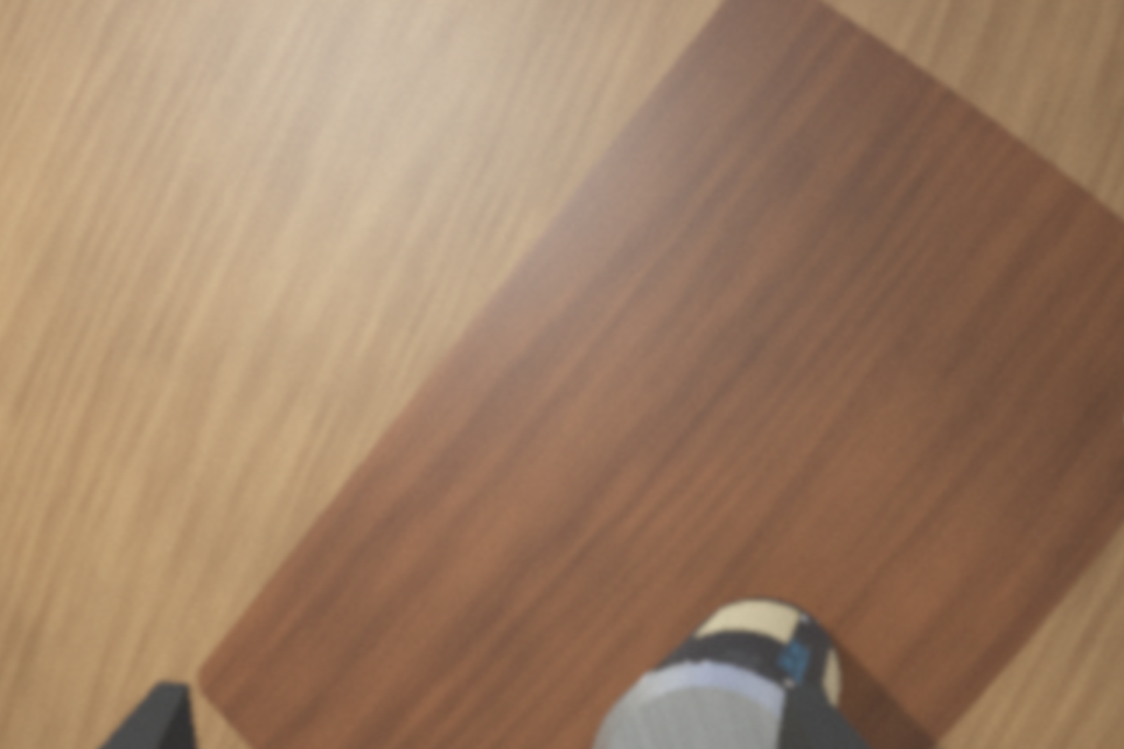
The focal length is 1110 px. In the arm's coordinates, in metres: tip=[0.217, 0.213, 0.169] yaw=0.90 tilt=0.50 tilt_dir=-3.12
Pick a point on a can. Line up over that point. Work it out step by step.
Can: pixel (709, 747)
Going straight down, the gripper lands at: (723, 568)
Offset right in the picture ≈ 0.015 m
Offset up in the picture ≈ -0.027 m
Picture right, in the arm's axes = (cos(yaw), sin(yaw)) = (cos(0.90), sin(0.90)) = (0.622, 0.783)
Picture up, in the arm's axes = (-sin(yaw), cos(yaw)) = (-0.783, 0.622)
Move = offset right · picture right + offset up · picture up = 0.015 · (0.622, 0.783) + (-0.027) · (-0.783, 0.622) = (0.030, -0.005) m
Goal = tip + move = (0.217, 0.213) + (0.030, -0.005) = (0.247, 0.208) m
Length of the move = √(0.030² + (-0.005)²) = 0.030 m
Lined up before the move (within 0.02 m)? 0.030 ≥ 0.02, so no
